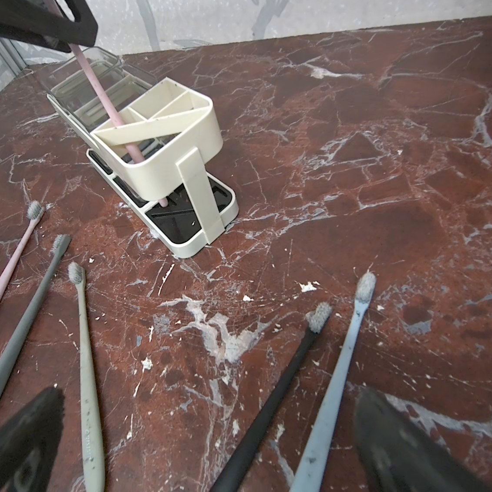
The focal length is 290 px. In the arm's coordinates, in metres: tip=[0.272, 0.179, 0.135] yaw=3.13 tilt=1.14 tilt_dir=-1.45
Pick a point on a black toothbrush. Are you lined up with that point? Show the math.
Black toothbrush: pixel (234, 471)
Where the gripper would land if lowered straight down: (256, 438)
Offset right in the image ~ -0.016 m
Offset up in the image ~ -0.016 m
Image right, in the arm's axes = (cos(yaw), sin(yaw)) = (cos(3.13), sin(3.13)) = (-1.000, 0.012)
Image up, in the arm's axes = (-sin(yaw), cos(yaw)) = (-0.012, -1.000)
Move = offset right * image right + offset up * image up = -0.016 * (-1.000, 0.012) + (-0.016) * (-0.012, -1.000) = (0.016, 0.016) m
New position = tip + move = (0.272, 0.179) + (0.016, 0.016) = (0.288, 0.195) m
Distance to move = sqrt(0.016**2 + 0.016**2) = 0.023 m
Lined up (within 0.02 m)? 0.023 >= 0.02, so no
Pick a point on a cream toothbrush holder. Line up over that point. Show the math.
Cream toothbrush holder: pixel (170, 120)
Where the gripper would land if lowered straight down: (256, 438)
Offset right in the image ~ -0.034 m
Offset up in the image ~ 0.179 m
Image right, in the arm's axes = (cos(yaw), sin(yaw)) = (cos(3.13), sin(3.13)) = (-1.000, 0.012)
Image up, in the arm's axes = (-sin(yaw), cos(yaw)) = (-0.012, -1.000)
Move = offset right * image right + offset up * image up = -0.034 * (-1.000, 0.012) + 0.179 * (-0.012, -1.000) = (0.032, -0.179) m
New position = tip + move = (0.272, 0.179) + (0.032, -0.179) = (0.304, 0.000) m
Distance to move = sqrt(0.032**2 + (-0.179)**2) = 0.182 m
Already lined up (within 0.02 m)? 0.182 >= 0.02, so no
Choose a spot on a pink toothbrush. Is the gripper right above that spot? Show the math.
Pink toothbrush: pixel (34, 211)
Where the gripper would land if lowered straight down: (256, 438)
Offset right in the image ~ -0.255 m
Offset up in the image ~ 0.221 m
Image right, in the arm's axes = (cos(yaw), sin(yaw)) = (cos(3.13), sin(3.13)) = (-1.000, 0.012)
Image up, in the arm's axes = (-sin(yaw), cos(yaw)) = (-0.012, -1.000)
Move = offset right * image right + offset up * image up = -0.255 * (-1.000, 0.012) + 0.221 * (-0.012, -1.000) = (0.252, -0.224) m
New position = tip + move = (0.272, 0.179) + (0.252, -0.224) = (0.524, -0.045) m
Distance to move = sqrt(0.252**2 + (-0.224)**2) = 0.337 m
Lined up (within 0.02 m)? 0.337 >= 0.02, so no
